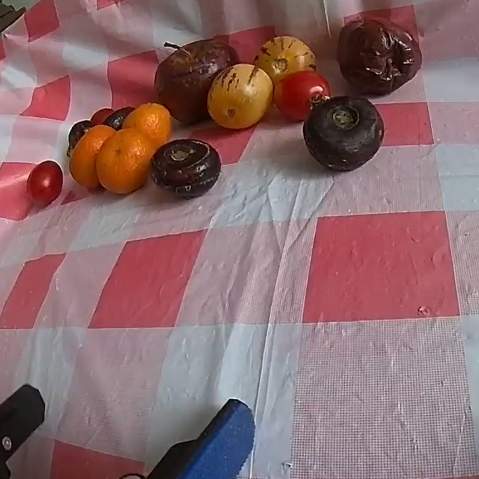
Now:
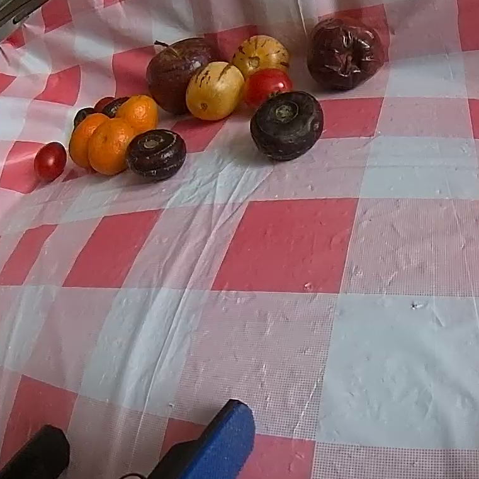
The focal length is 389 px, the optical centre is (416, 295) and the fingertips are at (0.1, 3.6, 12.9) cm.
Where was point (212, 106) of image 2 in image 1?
[241, 112]
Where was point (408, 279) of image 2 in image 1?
out of view
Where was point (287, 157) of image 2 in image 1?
[349, 167]
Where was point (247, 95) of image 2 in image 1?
[280, 100]
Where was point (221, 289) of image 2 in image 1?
[316, 320]
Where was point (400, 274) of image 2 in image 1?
out of view
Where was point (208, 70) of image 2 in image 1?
[234, 73]
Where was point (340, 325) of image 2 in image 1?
[472, 350]
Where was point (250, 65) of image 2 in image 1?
[276, 67]
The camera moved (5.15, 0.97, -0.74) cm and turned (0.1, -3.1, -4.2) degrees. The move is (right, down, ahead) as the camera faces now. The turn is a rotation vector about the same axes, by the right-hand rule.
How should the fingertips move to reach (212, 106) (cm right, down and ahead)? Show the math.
Match in image 1: (241, 112)
Lens distortion: too large to triangulate
Estimated depth ≈ 21.7 cm
Right of the camera ≈ -14.0 cm
Down from the camera ≈ -13.0 cm
From the fingertips = (right, down, depth) - fingertips = (-14.0, -13.0, 21.7) - (0.1, 3.6, 12.9) = (-14.1, -16.6, 8.8) cm
Would the fingertips close on that exact spot? no
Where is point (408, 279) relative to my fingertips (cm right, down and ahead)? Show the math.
Match in image 1: out of view, so can't triangulate
Estimated depth ≈ 14.8 cm
Right of the camera = (x - centre x) * depth / focal length = (408 - 416) * 14.8 / 389 = -0.3 cm
Down from the camera = (y - centre y) * depth / focal length = (279 - 295) * 14.8 / 389 = -0.6 cm
From the fingertips = (right, down, depth) - fingertips = (-0.3, -0.6, 14.8) - (0.1, 3.6, 12.9) = (-0.4, -4.2, 1.9) cm
Would the fingertips close on that exact spot? no
